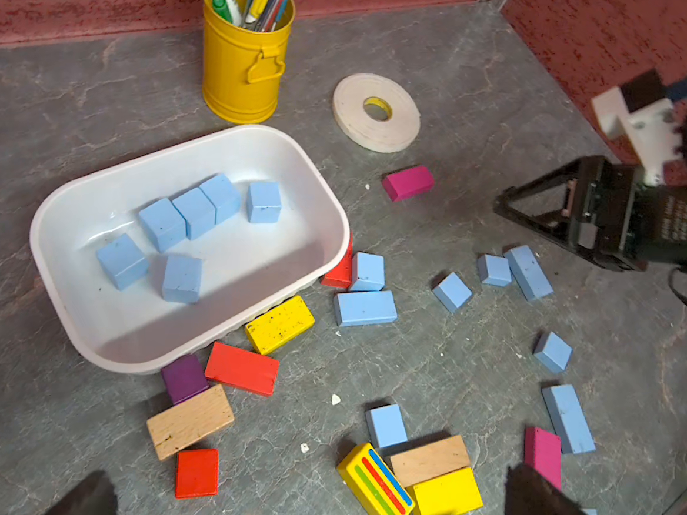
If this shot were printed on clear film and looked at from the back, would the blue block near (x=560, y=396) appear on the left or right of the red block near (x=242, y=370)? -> Left
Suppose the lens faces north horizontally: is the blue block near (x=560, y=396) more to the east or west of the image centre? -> East
